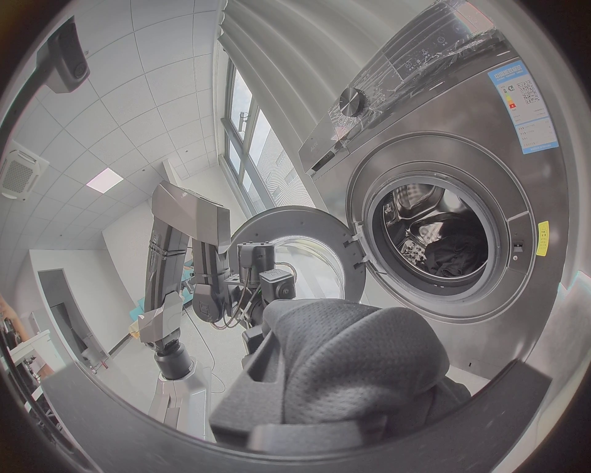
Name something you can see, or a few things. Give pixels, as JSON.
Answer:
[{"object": "garment", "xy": [362, 361]}]

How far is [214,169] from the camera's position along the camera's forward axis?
3.797 meters

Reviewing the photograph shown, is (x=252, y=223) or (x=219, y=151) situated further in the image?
(x=219, y=151)

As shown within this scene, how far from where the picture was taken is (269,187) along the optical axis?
264.1 centimetres

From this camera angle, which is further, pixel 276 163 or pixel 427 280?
pixel 276 163

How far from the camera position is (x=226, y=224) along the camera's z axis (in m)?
0.242

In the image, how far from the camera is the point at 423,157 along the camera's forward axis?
0.207m

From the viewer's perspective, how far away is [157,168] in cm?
246.0

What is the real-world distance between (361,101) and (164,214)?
391 millimetres

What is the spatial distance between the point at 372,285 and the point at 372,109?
0.517 meters

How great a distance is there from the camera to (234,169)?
3.684 m

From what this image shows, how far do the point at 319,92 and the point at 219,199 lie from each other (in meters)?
3.754

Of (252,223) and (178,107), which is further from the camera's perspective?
(178,107)

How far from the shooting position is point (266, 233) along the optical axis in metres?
0.431

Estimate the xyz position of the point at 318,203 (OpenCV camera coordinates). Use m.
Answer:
(0.177, -0.252, 1.210)

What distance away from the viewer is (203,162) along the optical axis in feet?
11.056

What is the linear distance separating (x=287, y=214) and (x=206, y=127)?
3.263m

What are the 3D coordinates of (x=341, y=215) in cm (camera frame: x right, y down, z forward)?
(14.5, -6.5, 49.5)
